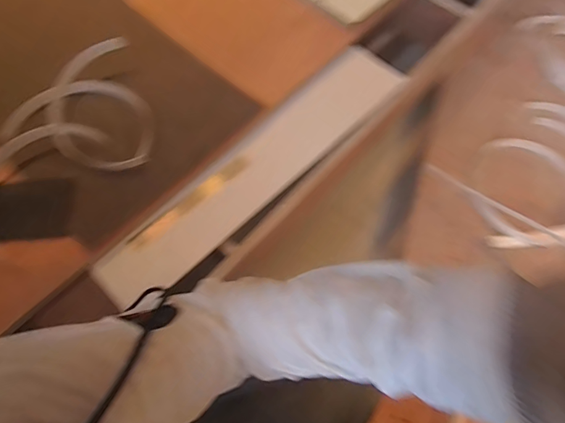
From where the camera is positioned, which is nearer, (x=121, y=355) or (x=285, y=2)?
(x=121, y=355)

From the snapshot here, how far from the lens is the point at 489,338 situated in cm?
18.2

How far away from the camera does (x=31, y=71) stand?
3.901ft

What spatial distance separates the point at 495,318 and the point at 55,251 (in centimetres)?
57.3

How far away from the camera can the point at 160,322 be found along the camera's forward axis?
298mm

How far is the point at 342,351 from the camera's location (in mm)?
255

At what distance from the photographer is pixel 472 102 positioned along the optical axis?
0.955m

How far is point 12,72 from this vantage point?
3.813ft

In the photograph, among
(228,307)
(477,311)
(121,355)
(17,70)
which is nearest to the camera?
(477,311)

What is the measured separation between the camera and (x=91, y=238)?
59.0cm

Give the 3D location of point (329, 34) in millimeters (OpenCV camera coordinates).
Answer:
(90, -343, 785)

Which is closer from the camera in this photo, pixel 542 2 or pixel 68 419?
pixel 68 419

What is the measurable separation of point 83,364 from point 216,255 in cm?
38.7

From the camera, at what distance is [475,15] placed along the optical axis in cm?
85.3

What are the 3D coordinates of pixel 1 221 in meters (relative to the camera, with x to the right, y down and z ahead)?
(-0.409, 0.014, 0.575)

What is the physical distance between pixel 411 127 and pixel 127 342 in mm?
970

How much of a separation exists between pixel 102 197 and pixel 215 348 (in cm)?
39.6

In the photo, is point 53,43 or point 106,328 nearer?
point 106,328

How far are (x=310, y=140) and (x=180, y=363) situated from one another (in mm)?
486

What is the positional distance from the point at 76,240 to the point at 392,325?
512 millimetres

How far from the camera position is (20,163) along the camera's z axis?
24.39 inches

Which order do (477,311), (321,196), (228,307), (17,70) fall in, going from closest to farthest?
(477,311) → (228,307) → (321,196) → (17,70)

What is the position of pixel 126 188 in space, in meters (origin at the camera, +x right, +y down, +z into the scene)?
(-0.241, -0.035, 0.618)
